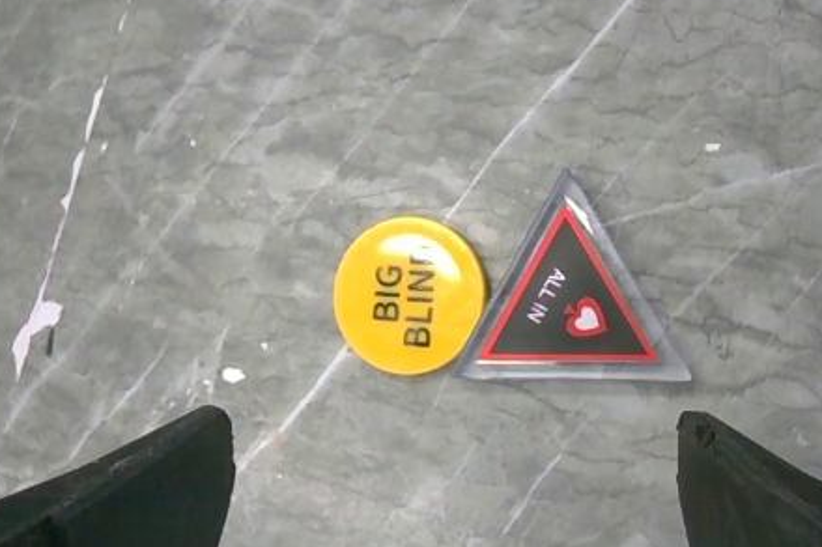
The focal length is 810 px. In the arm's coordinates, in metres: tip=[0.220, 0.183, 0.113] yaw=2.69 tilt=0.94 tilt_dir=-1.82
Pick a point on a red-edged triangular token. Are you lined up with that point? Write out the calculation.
Red-edged triangular token: pixel (568, 327)
Going straight down, the gripper lands at: (554, 398)
Gap right in the picture ≈ 0.007 m
Gap up in the picture ≈ 0.021 m
Picture right, in the arm's axes = (cos(yaw), sin(yaw)) = (cos(2.69), sin(2.69)) = (-0.900, 0.436)
Picture up, in the arm's axes = (-sin(yaw), cos(yaw)) = (-0.436, -0.900)
Move = gap right × picture right + gap up × picture up = 0.007 × (-0.900, 0.436) + 0.021 × (-0.436, -0.900) = (-0.015, -0.016) m
New position = tip + move = (0.220, 0.183) + (-0.015, -0.016) = (0.205, 0.167) m
Distance to move = √((-0.015)² + (-0.016)²) = 0.022 m
Lined up (within 0.02 m)? 0.022 ≥ 0.02, so no
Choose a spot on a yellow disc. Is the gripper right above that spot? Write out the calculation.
Yellow disc: pixel (410, 277)
Going straight down, the gripper lands at: (554, 398)
Gap right in the picture ≈ -0.044 m
Gap up in the picture ≈ 0.038 m
Picture right, in the arm's axes = (cos(yaw), sin(yaw)) = (cos(2.69), sin(2.69)) = (-0.900, 0.436)
Picture up, in the arm's axes = (-sin(yaw), cos(yaw)) = (-0.436, -0.900)
Move = gap right × picture right + gap up × picture up = -0.044 × (-0.900, 0.436) + 0.038 × (-0.436, -0.900) = (0.023, -0.053) m
New position = tip + move = (0.220, 0.183) + (0.023, -0.053) = (0.243, 0.130) m
Distance to move = √(0.023² + (-0.053)²) = 0.058 m
Lined up (within 0.02 m)? 0.058 ≥ 0.02, so no
